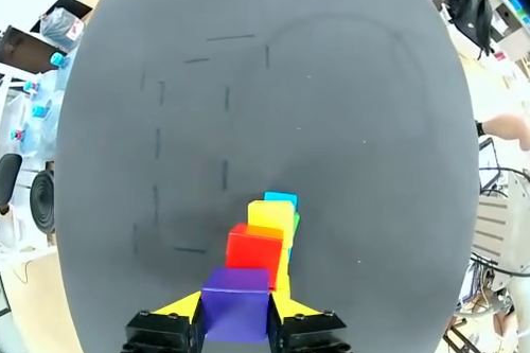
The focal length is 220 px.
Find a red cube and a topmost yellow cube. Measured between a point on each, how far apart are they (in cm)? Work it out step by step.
Red cube: at (253, 247), depth: about 12.4 cm
Topmost yellow cube: at (265, 213), depth: about 14.9 cm
Gap in the image plane: about 2.1 cm
Depth gap = 14.9 - 12.4 = 2.5 cm
Total distance = sqrt(gap in the image plane^2 + depth gap^2) = sqrt(2.1^2 + 2.5^2) = 3.3 cm
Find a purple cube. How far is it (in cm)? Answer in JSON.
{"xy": [235, 295], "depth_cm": 9.4}
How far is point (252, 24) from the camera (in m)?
0.21
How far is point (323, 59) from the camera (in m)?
0.21
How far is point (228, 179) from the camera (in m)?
0.24
